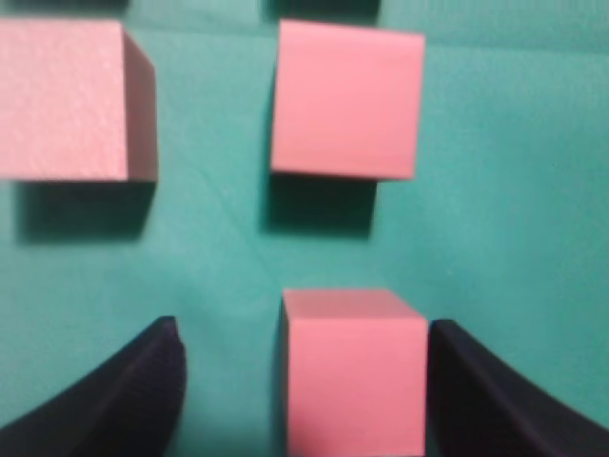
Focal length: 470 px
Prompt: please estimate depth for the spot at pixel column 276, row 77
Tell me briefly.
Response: 0.096 m.

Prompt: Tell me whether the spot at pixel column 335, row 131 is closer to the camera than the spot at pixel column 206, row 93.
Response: yes

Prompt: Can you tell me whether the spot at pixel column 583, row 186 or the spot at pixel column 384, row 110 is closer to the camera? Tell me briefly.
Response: Pretty sure it's the spot at pixel column 384, row 110.

